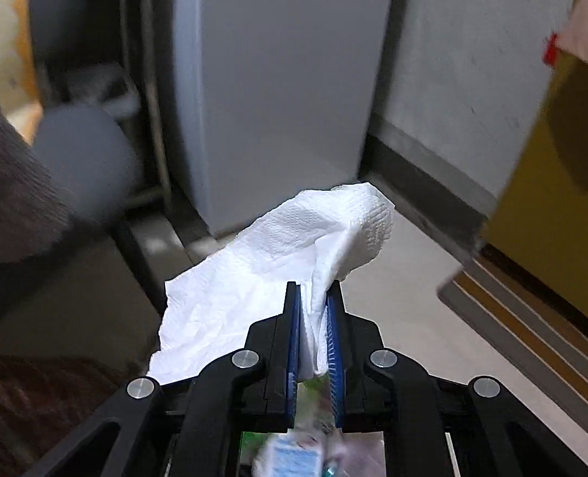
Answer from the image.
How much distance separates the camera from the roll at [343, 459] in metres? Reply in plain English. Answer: I don't see the roll anywhere in the frame.
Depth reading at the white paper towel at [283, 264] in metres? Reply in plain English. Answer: It's about 0.128 m away.
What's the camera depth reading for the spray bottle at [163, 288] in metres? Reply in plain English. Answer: I can't see the spray bottle here.
